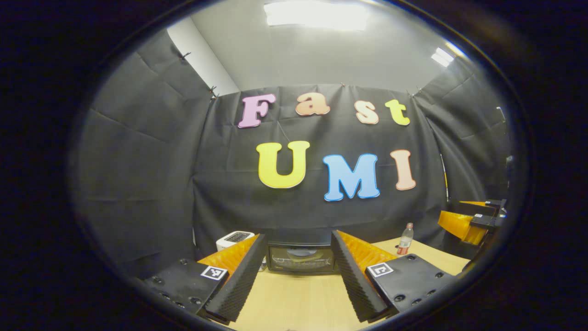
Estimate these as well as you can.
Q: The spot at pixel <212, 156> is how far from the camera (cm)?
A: 98.4 centimetres.
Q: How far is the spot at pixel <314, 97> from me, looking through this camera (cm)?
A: 109.3 centimetres.
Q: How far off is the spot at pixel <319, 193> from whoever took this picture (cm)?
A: 88.6 centimetres.
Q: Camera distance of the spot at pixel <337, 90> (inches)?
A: 43.2 inches.
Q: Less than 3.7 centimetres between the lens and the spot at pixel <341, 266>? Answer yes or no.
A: No.
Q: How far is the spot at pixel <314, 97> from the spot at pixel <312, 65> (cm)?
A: 172.9 centimetres.
